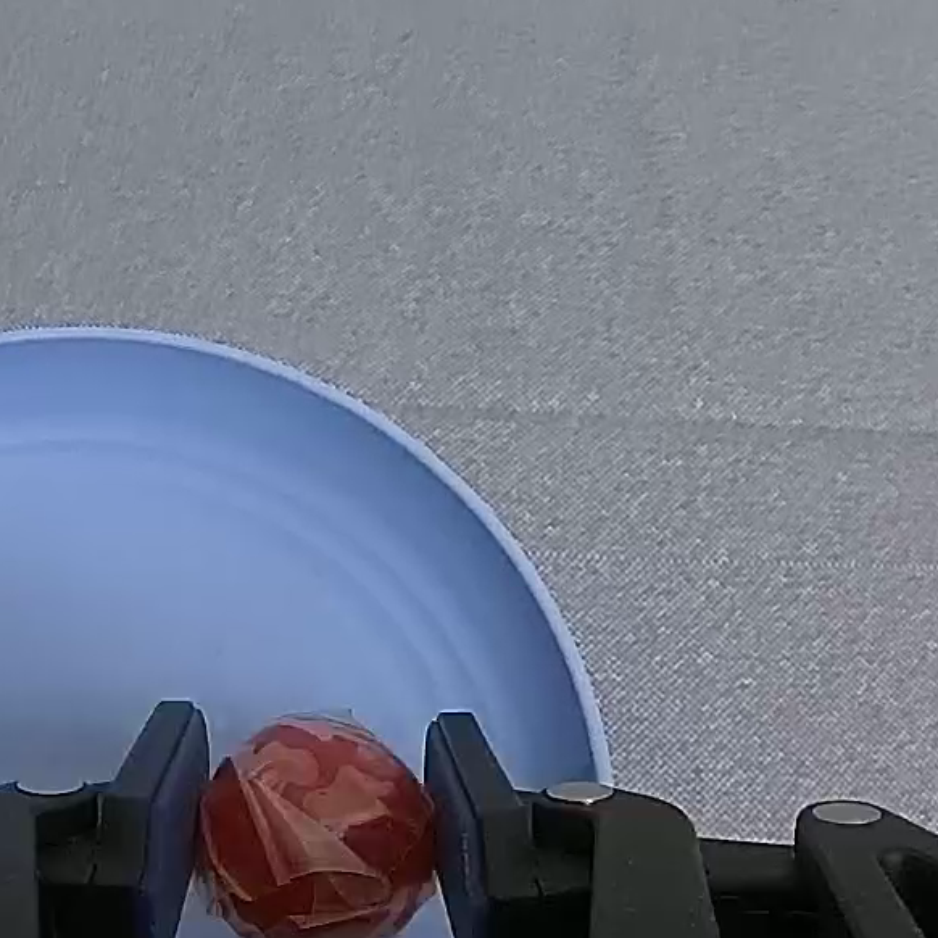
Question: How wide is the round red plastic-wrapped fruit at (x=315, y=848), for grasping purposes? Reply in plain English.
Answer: The round red plastic-wrapped fruit at (x=315, y=848) is approximately 2.7 centimeters in width.

